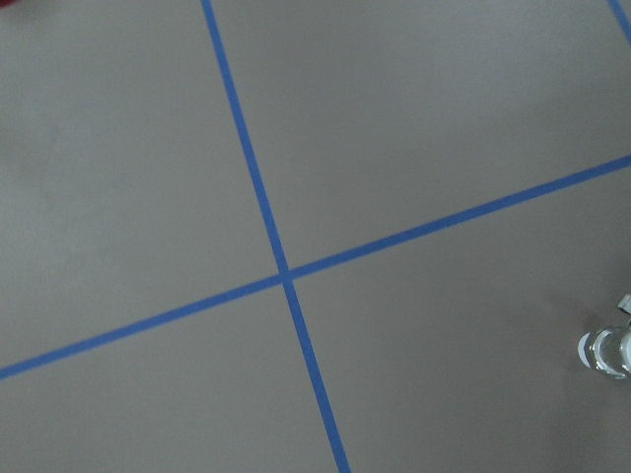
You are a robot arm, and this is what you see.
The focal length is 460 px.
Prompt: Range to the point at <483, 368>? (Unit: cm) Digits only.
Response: 40.8

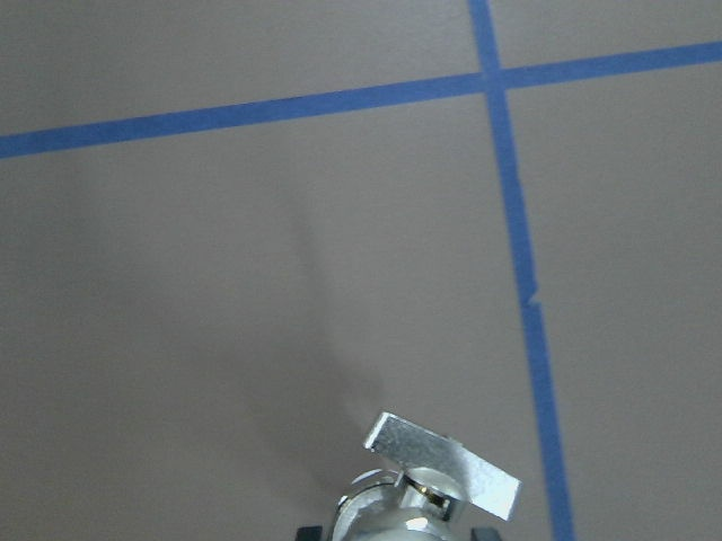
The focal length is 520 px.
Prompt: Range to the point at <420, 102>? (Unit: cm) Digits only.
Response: 24.3

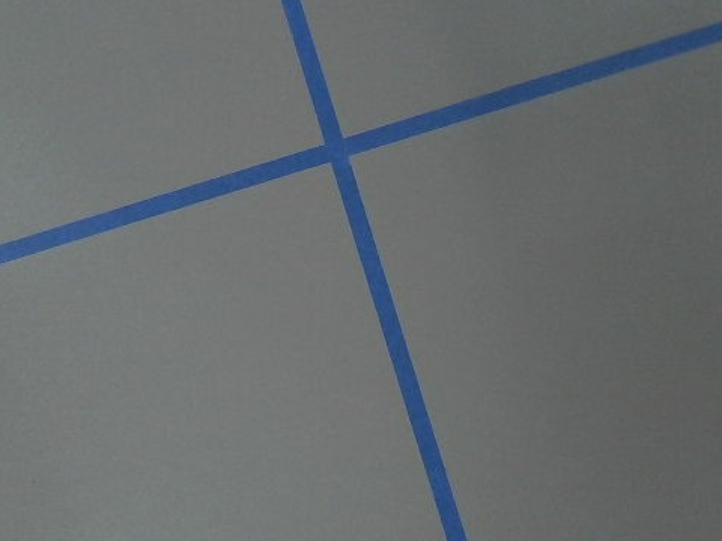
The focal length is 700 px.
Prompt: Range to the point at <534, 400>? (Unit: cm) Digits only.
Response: 37.9

